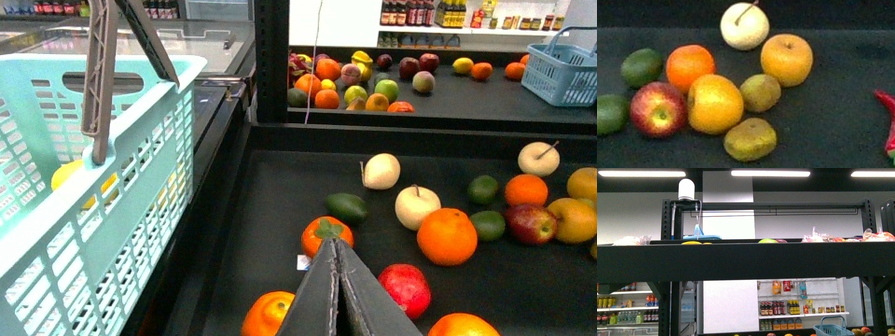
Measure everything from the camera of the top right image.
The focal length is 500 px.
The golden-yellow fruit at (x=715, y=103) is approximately 81 mm in width.
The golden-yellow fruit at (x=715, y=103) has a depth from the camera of 698 mm.
